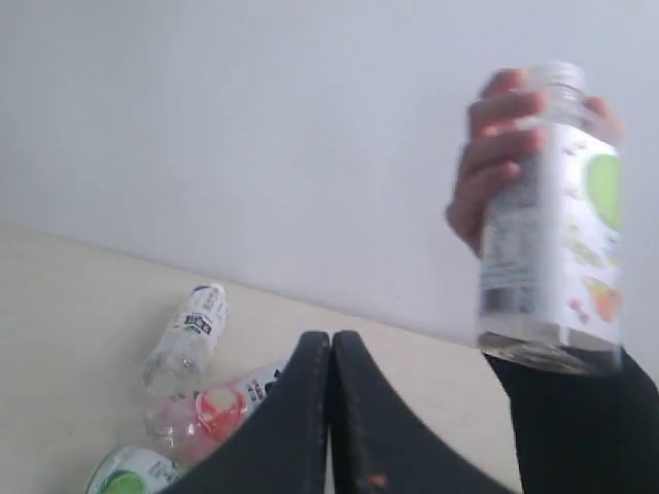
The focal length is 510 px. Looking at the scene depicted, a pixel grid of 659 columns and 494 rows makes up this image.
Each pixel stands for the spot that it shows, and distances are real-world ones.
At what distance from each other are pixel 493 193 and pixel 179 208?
0.656 meters

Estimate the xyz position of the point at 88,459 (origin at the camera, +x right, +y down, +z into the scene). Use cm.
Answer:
(-23.1, 22.3, 49.3)

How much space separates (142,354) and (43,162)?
42.6 centimetres

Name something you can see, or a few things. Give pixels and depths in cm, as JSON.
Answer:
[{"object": "small blue-capped bottle", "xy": [187, 338], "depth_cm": 58.3}, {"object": "green-apple bottle", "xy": [551, 221], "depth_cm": 21.5}]

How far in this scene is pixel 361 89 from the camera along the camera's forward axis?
0.657 m

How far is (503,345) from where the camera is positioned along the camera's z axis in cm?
21.9

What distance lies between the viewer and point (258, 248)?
799 mm

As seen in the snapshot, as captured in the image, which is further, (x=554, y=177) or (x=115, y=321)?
(x=115, y=321)

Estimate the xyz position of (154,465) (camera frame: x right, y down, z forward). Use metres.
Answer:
(-0.139, 0.191, 0.412)

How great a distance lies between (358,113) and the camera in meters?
0.670

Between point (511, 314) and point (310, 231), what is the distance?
558mm

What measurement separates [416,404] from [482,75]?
1.312 feet

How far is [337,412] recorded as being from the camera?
3.74 inches

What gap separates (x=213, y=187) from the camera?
0.782 meters

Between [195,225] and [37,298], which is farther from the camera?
[195,225]

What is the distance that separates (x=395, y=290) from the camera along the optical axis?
2.473ft

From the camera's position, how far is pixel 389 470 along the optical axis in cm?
6.5

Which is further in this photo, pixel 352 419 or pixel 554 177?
pixel 554 177
